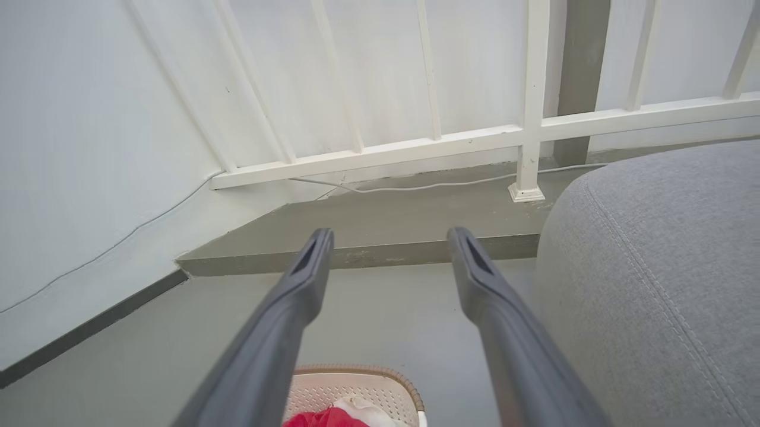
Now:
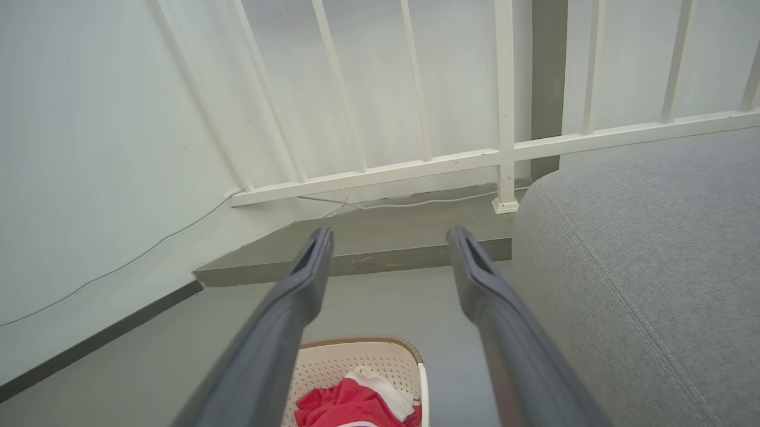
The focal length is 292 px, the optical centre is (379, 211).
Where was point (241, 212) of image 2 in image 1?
[224, 194]
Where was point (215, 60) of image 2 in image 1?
[180, 16]
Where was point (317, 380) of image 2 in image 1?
[302, 404]
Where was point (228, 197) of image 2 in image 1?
[208, 178]
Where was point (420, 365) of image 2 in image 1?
[420, 413]
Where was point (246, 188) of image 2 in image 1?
[227, 169]
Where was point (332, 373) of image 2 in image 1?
[319, 399]
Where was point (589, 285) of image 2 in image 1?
[672, 366]
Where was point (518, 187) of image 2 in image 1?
[541, 170]
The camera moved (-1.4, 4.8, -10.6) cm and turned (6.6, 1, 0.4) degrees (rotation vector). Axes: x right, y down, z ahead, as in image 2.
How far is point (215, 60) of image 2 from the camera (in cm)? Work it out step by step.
In image 1: (180, 16)
Lens distortion: too large to triangulate
Estimated depth ~ 76.3 cm
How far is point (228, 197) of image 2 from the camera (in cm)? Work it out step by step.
In image 1: (208, 178)
Lens distortion: small
Corrected for the turn = (208, 178) rotated by (-6.6, -1, -0.4) degrees = (202, 213)
Disparity in x = 202 - 228 = -26 px
Pixels from centre = 202 - 379 = -177 px
Depth = (focal length * move right - pixels from centre * move ahead) / disparity = (292 * (-1.4) - (-177) * (-10.6)) / (-26) = (-408.8 - 1876.2) / (-26) = -2285 / (-26) = 87.9 cm
